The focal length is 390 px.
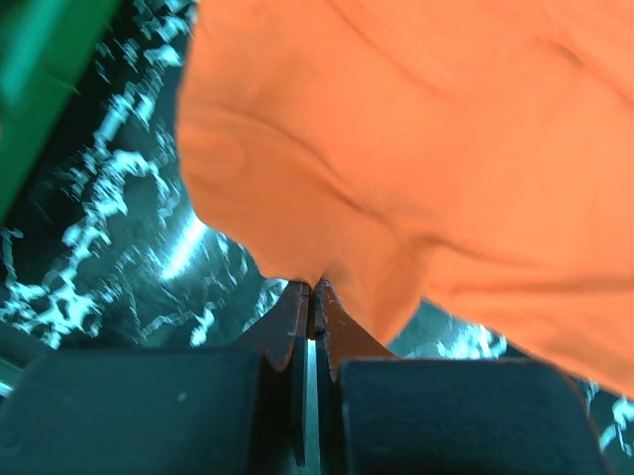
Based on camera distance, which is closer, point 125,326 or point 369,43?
point 369,43

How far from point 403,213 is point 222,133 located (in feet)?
0.444

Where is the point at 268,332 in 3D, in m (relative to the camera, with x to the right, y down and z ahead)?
(-0.012, 0.021, 0.091)

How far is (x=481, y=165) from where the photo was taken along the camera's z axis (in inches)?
10.69

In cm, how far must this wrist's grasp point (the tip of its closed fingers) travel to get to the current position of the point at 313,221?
12.7

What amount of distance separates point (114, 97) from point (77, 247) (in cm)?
11.0

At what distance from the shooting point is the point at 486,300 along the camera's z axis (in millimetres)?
280

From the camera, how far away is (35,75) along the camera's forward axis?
0.210 metres

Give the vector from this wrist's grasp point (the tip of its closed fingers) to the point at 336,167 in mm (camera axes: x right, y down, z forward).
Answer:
(14, -70, 118)

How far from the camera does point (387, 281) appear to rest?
27.9 centimetres

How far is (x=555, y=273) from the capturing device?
10.88 inches

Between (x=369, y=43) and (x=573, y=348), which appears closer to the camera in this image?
(x=369, y=43)

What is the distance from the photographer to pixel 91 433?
0.030m

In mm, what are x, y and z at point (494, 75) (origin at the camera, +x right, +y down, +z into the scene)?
(122, -115, 266)

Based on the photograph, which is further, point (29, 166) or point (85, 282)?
point (85, 282)

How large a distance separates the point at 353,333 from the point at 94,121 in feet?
0.862

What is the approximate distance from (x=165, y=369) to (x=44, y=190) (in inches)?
11.95

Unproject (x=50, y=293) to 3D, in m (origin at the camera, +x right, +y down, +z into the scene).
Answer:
(-0.197, 0.038, 0.281)

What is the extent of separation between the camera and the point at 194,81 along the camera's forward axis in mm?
251

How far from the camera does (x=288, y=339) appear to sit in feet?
0.283

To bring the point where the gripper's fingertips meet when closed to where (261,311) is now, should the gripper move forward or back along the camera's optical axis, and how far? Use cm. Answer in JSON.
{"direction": "forward", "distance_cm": 13.7}

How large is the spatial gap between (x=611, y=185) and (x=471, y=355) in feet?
0.525

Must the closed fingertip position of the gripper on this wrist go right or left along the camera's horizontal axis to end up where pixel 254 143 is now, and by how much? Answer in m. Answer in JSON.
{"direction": "left", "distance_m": 0.041}

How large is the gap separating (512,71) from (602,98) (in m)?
0.068

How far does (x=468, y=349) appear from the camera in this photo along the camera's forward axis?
0.293 m
